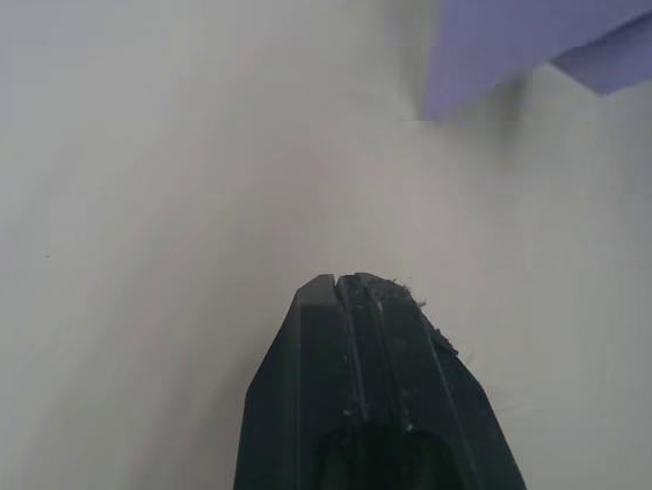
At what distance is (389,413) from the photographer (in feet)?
0.189

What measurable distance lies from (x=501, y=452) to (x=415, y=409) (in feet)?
0.039

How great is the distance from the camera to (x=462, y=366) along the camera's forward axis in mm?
66

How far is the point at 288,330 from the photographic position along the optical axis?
7.2 cm

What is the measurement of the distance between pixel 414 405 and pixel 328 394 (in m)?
0.011

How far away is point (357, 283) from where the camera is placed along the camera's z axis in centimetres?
8.0

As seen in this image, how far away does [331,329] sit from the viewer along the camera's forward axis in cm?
6.8

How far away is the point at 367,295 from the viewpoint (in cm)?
7.6

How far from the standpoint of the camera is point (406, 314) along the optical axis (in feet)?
0.234

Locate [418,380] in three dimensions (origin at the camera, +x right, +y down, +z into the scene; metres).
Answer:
(0.012, 0.018, 0.061)

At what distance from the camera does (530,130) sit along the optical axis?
0.617 feet

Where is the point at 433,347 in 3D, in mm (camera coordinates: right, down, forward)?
(16, 15, 67)

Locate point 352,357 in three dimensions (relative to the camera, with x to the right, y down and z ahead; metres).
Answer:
(0.004, 0.016, 0.064)

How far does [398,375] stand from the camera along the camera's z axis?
61 millimetres
